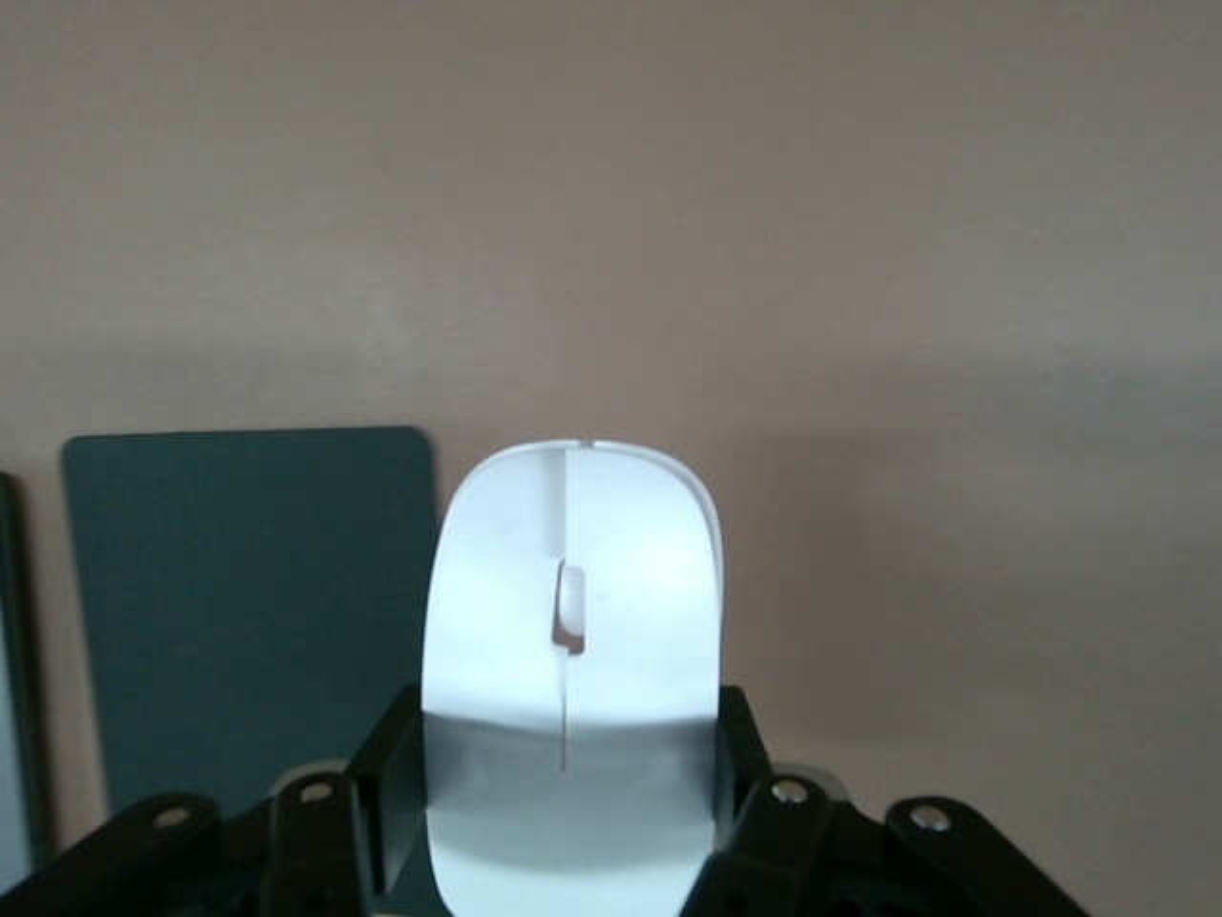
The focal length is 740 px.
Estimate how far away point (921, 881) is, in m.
0.098
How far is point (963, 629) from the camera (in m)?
0.270
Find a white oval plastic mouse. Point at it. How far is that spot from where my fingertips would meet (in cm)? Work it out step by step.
Where the fingertips would meet: at (570, 746), depth ≈ 16.4 cm
White oval plastic mouse: at (569, 679), depth ≈ 13.4 cm
Ahead = object depth − fingertip depth = 13.4 − 16.4 = -3.0 cm
Right of the fingertips ≈ 0.2 cm
Down from the fingertips ≈ -2.4 cm
Total distance = √(ahead² + right² + down²) = √((-3.0)² + 0.2² + (-2.4)²) = 3.8 cm
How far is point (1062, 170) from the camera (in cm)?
24.6
